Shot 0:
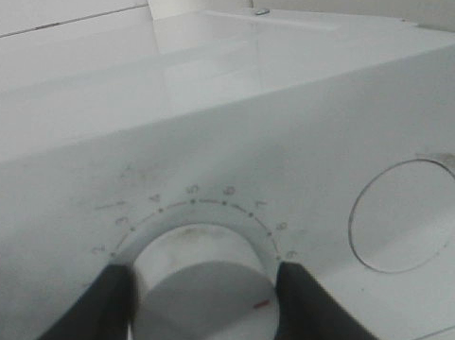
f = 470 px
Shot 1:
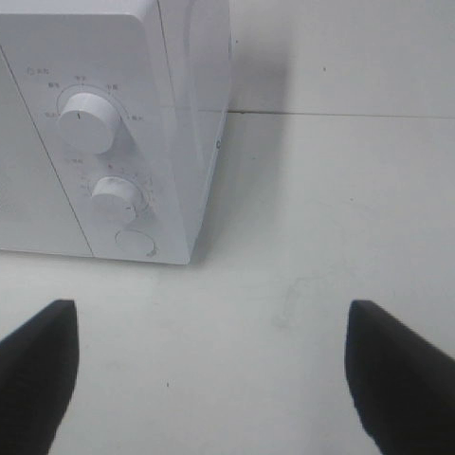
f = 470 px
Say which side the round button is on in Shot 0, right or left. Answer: right
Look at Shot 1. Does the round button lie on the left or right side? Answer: left
